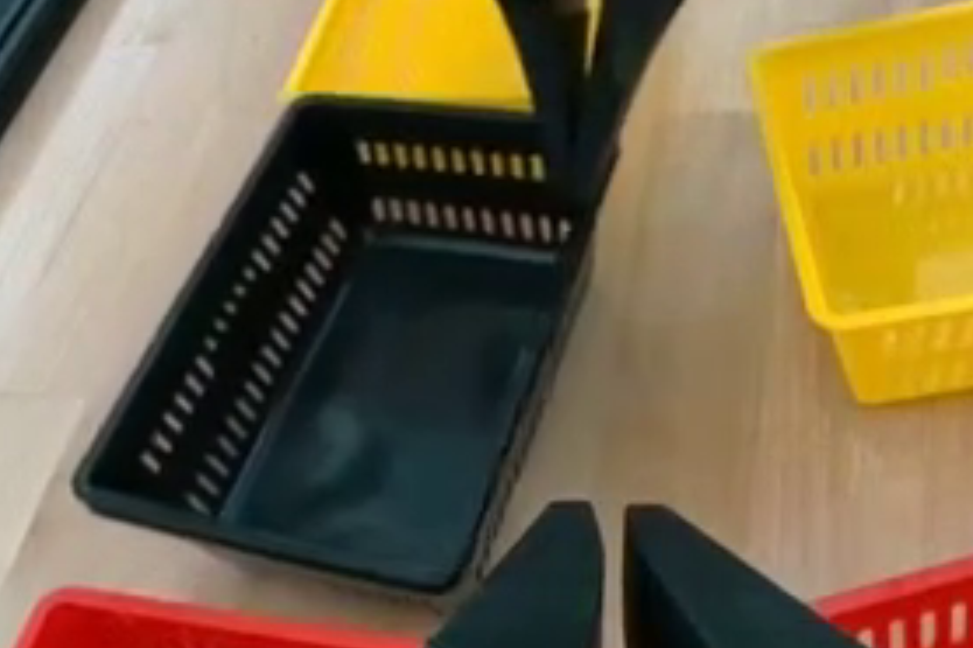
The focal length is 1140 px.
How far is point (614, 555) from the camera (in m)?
0.322
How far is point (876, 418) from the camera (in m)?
0.330
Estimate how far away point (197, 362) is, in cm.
34.8
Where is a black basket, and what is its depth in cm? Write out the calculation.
Location: (320, 429)
Edge pixels: (194, 270), (542, 401)
Size in the image = √((542 - 194)² + (401 - 270)²) = 372 px
True size ≈ 11.6 cm
Distance from the camera = focal length × true size / size in the image = 1140 × 11.6 / 372 = 35.5 cm
